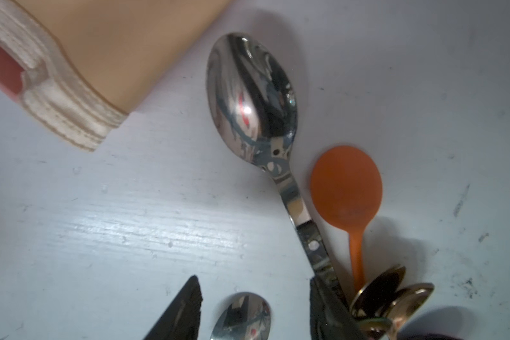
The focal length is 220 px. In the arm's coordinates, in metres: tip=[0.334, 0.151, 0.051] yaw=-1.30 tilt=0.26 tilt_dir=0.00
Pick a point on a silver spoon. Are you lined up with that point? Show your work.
Silver spoon: at (240, 332)
Where the gripper would land: (247, 239)
Error right in the image ≈ -0.005 m
Error up in the image ≈ -0.063 m
Image right, in the arm's axes = (cos(yaw), sin(yaw)) = (cos(-1.30), sin(-1.30)) = (0.267, -0.964)
Image up, in the arm's axes = (-sin(yaw), cos(yaw)) = (0.964, 0.267)
Move = error right * image right + error up * image up = -0.005 * (0.267, -0.964) + (-0.063) * (0.964, 0.267) = (-0.062, -0.012) m
Goal = tip + move = (0.334, 0.151) + (-0.062, -0.012) = (0.272, 0.139) m
Length of the move = sqrt((-0.062)^2 + (-0.012)^2) = 0.063 m
Lined up (within 0.02 m)? 0.063 >= 0.02, so no
